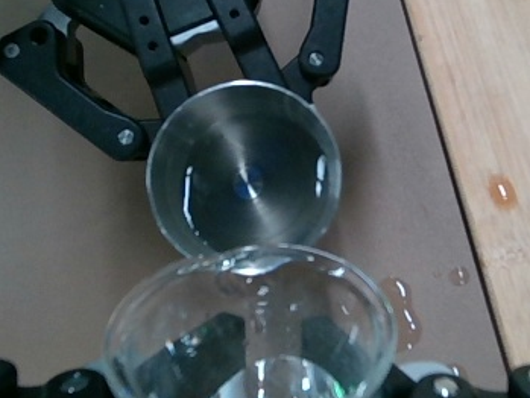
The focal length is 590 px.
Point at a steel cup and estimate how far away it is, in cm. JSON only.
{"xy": [243, 172], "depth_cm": 16.8}
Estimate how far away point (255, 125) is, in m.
0.165
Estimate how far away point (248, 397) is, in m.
0.131
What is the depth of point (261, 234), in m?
0.169
